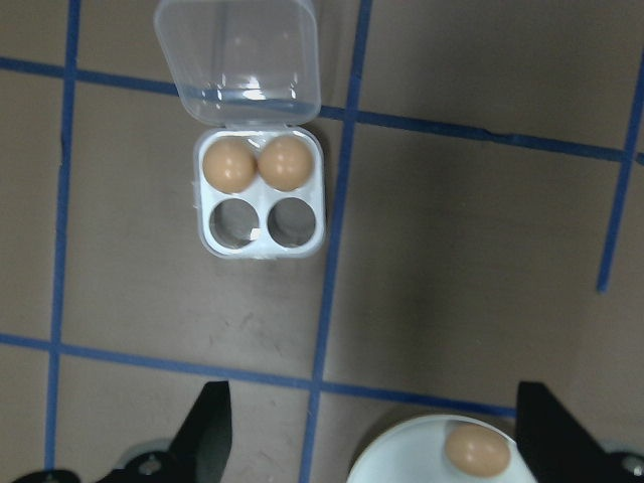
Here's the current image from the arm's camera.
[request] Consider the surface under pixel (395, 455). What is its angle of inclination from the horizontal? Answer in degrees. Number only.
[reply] 2
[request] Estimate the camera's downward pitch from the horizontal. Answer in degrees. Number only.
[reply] 82
